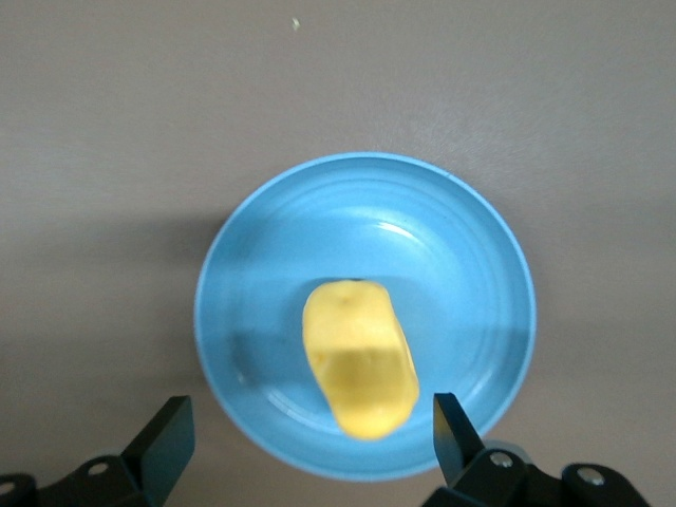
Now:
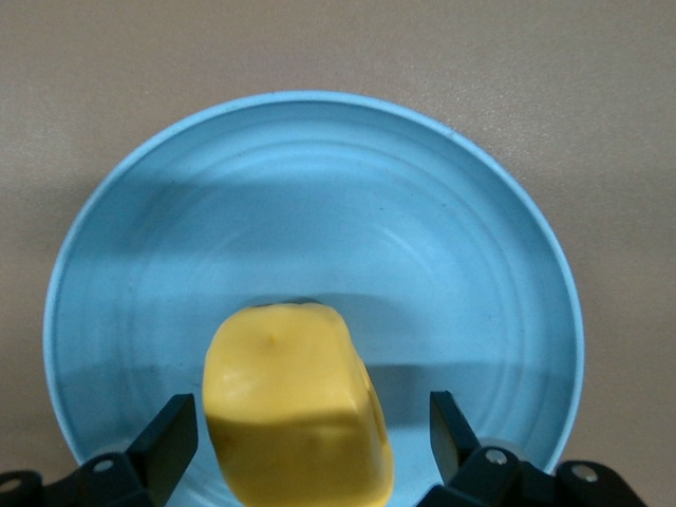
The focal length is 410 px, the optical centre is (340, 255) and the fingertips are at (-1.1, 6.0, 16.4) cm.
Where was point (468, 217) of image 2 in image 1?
[460, 224]
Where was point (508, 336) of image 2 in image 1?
[489, 301]
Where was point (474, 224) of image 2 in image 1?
[465, 229]
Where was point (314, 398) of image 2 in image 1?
[372, 333]
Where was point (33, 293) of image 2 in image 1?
[177, 288]
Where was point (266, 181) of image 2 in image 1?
[331, 206]
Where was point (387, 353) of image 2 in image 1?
[411, 314]
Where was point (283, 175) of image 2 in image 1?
[342, 202]
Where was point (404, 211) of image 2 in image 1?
[419, 222]
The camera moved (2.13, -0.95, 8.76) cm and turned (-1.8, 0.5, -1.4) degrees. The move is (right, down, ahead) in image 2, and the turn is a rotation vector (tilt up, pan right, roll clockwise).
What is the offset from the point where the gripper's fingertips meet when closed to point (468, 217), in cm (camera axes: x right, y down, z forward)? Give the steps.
Match in image 1: (460, 224)
Lens distortion: small, but there's too little parallax to triangulate reliably
Depth by eye ≈ 14.8 cm
Right of the camera = (x - centre x) · depth / focal length = (468 - 340) · 14.8 / 410 = 4.6 cm
Down from the camera = (y - centre y) · depth / focal length = (217 - 255) · 14.8 / 410 = -1.4 cm
From the fingertips = (right, down, depth) - fingertips = (4.6, -1.4, 14.8) - (-1.1, 6.0, 16.4) = (5.7, -7.4, -1.6) cm
If I closed now, would that point be between the fingertips? no
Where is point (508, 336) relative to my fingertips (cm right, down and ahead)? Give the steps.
Match in image 1: (489, 301)
Lens distortion: small
Without the rotation = (489, 301) rotated by (1.8, -0.5, 1.4) degrees = (483, 291)
Parallax in y = 291 - 336 = -45 px
Pixels from centre = 291 - 255 = 36 px
Depth = (focal length · move down - pixels from centre · move ahead) / parallax = (410 · (-0.95) - 36 · 8.76) / (-45) = (-389.5 - 315.36) / (-45) = -704.86 / (-45) = 15.7 cm
Right of the camera = (x - centre x) · depth / focal length = (508 - 340) · 15.7 / 410 = 6.4 cm
Down from the camera = (y - centre y) · depth / focal length = (336 - 255) · 15.7 / 410 = 3.1 cm
From the fingertips = (right, down, depth) - fingertips = (6.4, 3.1, 15.7) - (-1.1, 6.0, 16.4) = (7.5, -2.9, -0.7) cm
If I closed now, would that point be between the fingertips? no
